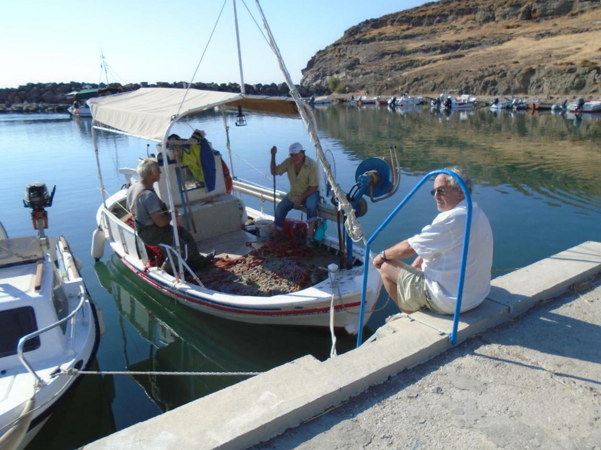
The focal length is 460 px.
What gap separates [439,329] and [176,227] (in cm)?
473

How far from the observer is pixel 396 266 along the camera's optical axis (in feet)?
14.5

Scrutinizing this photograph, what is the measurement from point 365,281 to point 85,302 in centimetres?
447

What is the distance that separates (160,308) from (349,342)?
13.3 feet

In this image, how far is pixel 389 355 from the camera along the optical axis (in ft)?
11.7

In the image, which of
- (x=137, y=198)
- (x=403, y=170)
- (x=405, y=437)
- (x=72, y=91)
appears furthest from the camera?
(x=72, y=91)

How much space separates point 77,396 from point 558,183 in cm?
1714

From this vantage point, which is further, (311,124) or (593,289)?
(311,124)

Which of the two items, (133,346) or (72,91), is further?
(72,91)

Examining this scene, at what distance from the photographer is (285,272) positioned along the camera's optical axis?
7367mm

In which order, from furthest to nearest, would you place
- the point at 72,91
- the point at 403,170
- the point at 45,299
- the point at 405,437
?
the point at 72,91 > the point at 403,170 > the point at 45,299 > the point at 405,437

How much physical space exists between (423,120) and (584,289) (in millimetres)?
40860

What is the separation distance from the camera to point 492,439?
2.84 metres

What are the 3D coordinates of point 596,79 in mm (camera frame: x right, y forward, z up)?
(31749, 49971, 15649)

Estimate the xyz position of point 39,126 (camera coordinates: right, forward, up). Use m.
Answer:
(-26.12, 46.53, 9.82)

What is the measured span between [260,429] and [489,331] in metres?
2.19

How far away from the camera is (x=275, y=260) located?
25.5 feet

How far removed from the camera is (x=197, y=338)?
26.3 feet

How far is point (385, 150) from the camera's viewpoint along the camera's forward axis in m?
26.3

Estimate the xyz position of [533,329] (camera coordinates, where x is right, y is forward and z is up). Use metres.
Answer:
(2.00, 3.98, -0.90)

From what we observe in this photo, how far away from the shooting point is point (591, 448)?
2.74 metres

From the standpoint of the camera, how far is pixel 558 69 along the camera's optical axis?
53.9 m
